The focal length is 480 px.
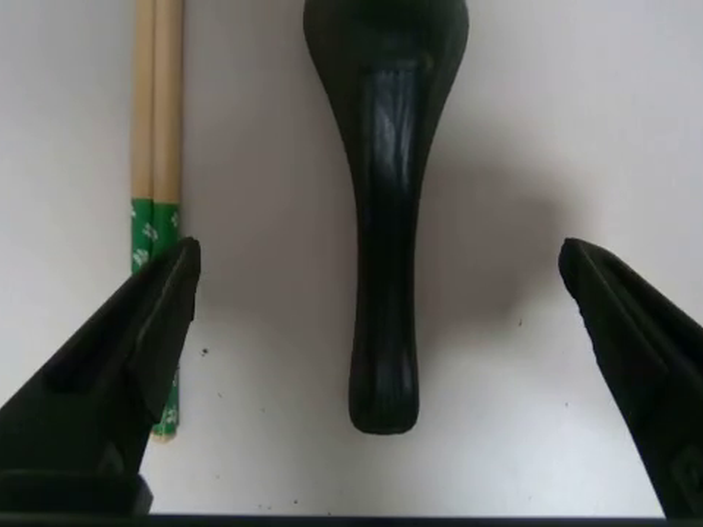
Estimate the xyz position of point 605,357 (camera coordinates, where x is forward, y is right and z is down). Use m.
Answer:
(0.108, 0.057, 0.021)

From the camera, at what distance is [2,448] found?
67 mm

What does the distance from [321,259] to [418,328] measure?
3.9 cm

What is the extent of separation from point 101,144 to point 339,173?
0.254ft

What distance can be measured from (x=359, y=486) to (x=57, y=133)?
154 mm

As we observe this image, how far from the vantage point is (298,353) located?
0.160 m

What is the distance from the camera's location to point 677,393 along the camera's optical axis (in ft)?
0.279

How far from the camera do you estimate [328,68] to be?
0.457ft

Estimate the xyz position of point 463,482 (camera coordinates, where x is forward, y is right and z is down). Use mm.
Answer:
(165, 38, 75)

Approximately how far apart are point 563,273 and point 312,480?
4.20 inches

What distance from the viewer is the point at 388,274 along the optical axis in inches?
5.63

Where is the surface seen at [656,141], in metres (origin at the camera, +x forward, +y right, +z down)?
(0.153, 0.098, -0.039)

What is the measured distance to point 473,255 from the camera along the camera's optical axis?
15.7cm

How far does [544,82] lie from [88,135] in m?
0.147

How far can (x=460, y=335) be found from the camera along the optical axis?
6.28 inches

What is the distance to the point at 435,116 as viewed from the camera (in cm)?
14.0

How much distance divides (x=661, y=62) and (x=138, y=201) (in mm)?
171

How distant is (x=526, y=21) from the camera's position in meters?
0.150
